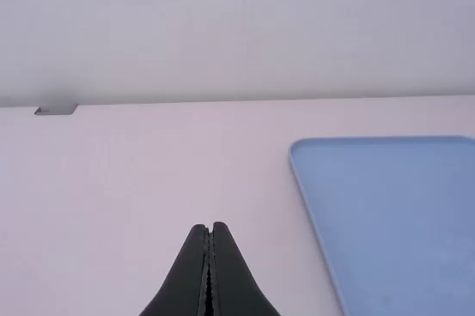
Query: How far ahead, along the approach direction, is the blue tray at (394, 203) from the gripper fingers? No need to be exact.
Result: The blue tray is 9 inches ahead.
Query: Left of the end effector or right of it, where's the blue tray?
Result: Right for the blue tray.
